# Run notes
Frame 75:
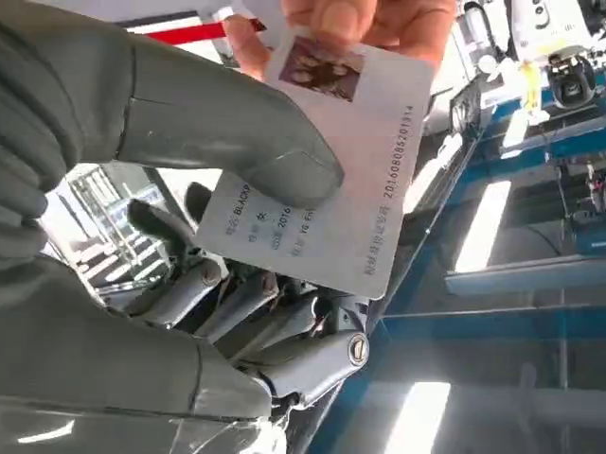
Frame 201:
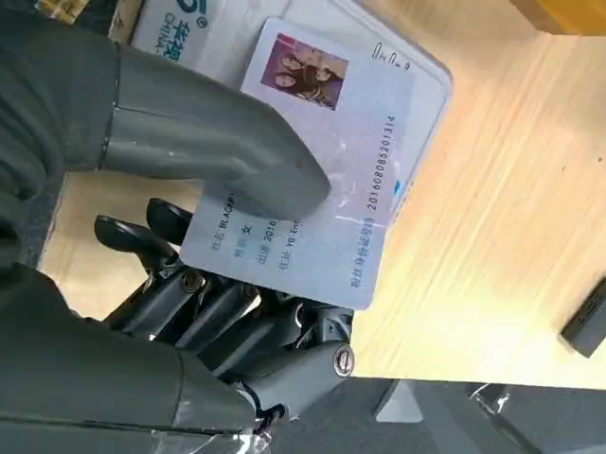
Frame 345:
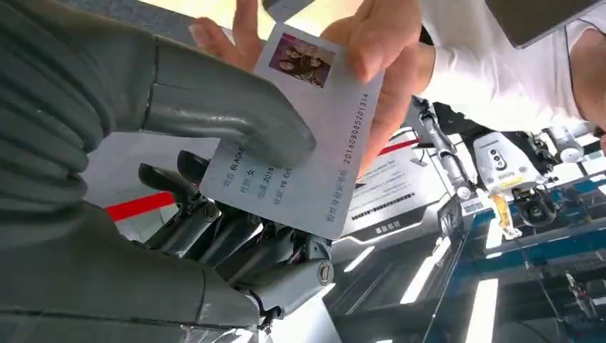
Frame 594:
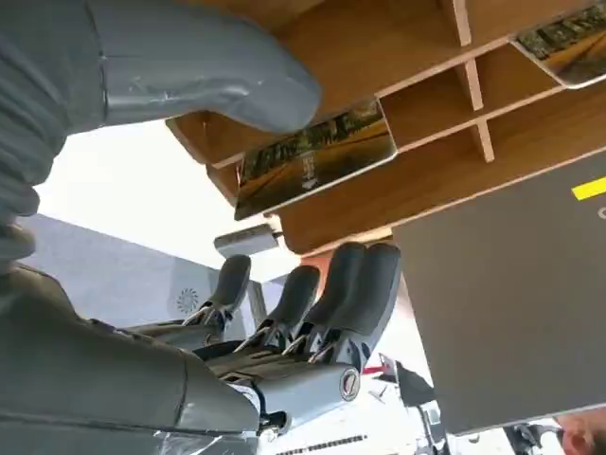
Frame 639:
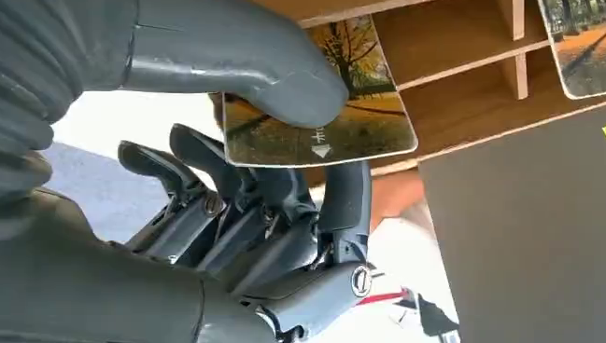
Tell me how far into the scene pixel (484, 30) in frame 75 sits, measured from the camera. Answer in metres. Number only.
1.84
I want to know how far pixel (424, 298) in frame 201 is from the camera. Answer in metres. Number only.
0.26
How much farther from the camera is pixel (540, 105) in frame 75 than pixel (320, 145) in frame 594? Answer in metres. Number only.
1.55
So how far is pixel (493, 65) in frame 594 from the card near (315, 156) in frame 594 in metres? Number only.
0.08
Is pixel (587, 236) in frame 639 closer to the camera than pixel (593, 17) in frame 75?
Yep.
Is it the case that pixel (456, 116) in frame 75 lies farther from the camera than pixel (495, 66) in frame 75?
Yep.
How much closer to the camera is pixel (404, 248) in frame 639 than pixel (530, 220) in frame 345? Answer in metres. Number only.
1.05
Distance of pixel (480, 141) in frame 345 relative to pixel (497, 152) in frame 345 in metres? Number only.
0.10
